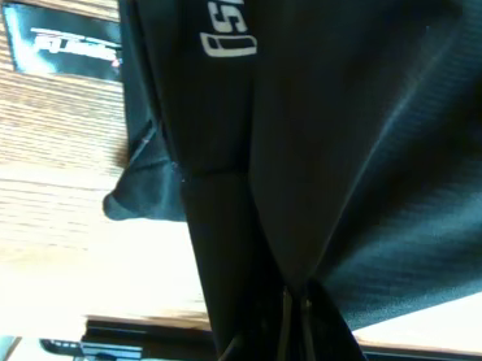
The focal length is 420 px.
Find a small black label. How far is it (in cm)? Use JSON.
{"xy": [64, 42], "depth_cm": 17.0}
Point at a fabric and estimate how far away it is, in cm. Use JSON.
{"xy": [430, 88], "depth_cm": 17.8}
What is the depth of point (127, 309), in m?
0.351
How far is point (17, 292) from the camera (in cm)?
33.3
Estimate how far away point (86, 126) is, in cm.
20.3
